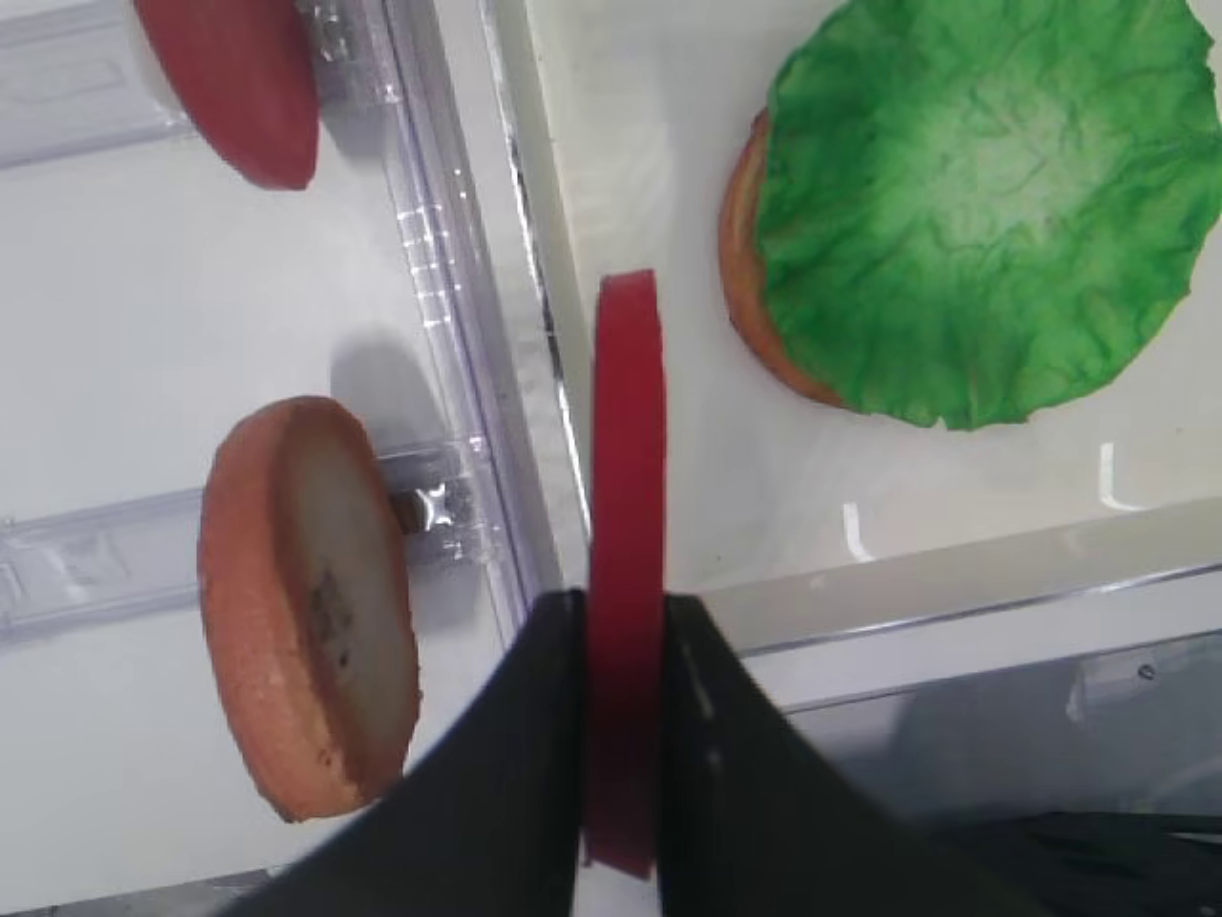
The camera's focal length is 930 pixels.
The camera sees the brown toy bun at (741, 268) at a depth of 24.5 cm.
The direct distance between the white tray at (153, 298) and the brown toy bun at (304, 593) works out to 11.6 cm.
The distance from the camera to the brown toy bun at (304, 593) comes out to 18.4 cm.
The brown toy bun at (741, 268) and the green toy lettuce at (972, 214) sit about 5.9 cm from each other.
